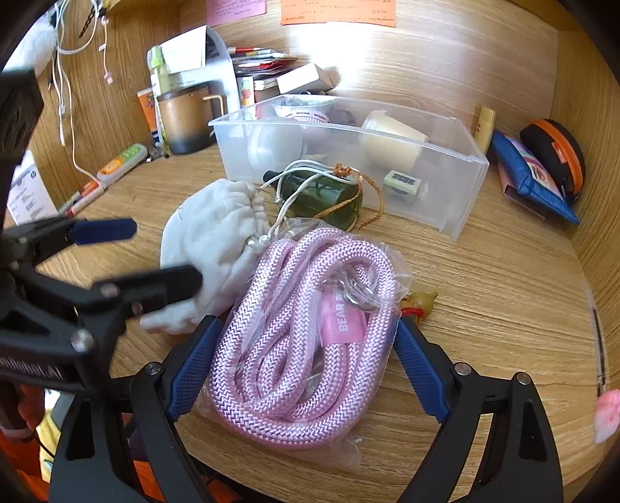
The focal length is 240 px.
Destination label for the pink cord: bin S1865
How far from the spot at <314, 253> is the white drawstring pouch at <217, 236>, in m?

0.050

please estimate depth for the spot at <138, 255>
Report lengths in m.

0.180

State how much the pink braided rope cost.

I can't tell what the rope cost from this photo.

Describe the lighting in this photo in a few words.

Bright, with some glare on the wood.

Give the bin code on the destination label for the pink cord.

The destination label gives bin S1865.

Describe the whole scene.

A black gripper with blue pads is positioned around a coiled pink braided cord in clear plastic on a wooden desk. Behind it are a white pouch, a dark green item with cords and a clear plastic bin holding various things. A mug, papers, pens and a blue pouch sit around the back and sides of the desk.

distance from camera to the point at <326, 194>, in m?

0.163

